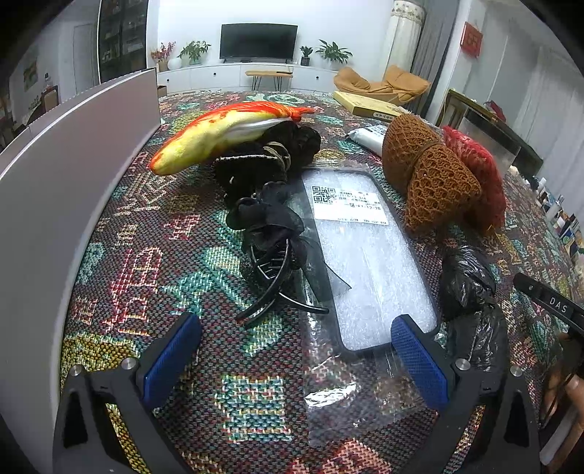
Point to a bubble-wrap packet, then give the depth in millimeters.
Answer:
[365, 263], 149 millimeters

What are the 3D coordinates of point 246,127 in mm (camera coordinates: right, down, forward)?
(-40, -101, 162)

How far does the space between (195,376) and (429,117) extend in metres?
3.120

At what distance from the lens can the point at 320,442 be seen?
84 mm

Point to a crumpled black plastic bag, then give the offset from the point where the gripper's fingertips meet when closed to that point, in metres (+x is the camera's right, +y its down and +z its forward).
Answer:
(471, 292), offset (0.114, -0.008, -0.020)

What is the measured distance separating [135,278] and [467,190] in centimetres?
26.1

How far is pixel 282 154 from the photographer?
17.6 cm

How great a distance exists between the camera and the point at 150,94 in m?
0.213

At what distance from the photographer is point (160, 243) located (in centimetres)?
14.7

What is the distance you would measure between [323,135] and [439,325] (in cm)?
28.2

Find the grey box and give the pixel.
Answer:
(73, 153)

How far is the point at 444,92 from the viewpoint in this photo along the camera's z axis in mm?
1679

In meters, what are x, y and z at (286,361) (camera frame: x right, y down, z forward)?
(-0.004, 0.060, 0.112)

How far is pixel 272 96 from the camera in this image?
1.370 ft

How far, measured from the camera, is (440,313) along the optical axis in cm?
14.1

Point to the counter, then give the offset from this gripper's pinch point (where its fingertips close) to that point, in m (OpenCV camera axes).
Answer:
[146,255], offset (-0.108, -0.032, 0.008)

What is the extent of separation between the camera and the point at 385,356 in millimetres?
118

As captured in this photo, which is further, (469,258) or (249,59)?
(249,59)

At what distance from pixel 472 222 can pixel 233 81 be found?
2.985m

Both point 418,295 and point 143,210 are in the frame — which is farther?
point 143,210

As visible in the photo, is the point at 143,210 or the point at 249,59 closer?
the point at 143,210
